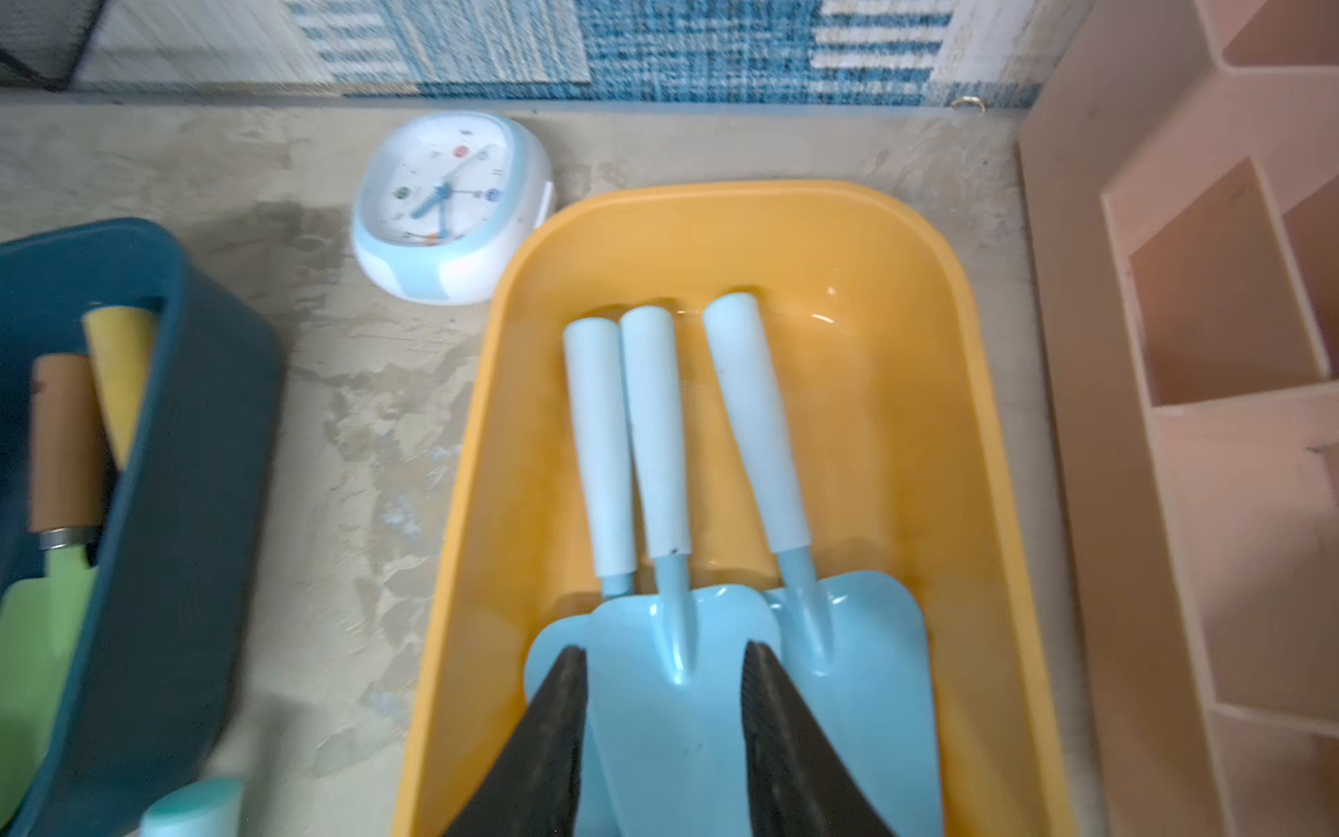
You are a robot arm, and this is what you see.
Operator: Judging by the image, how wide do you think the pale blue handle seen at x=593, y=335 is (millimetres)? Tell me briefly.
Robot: Around 22 mm across.
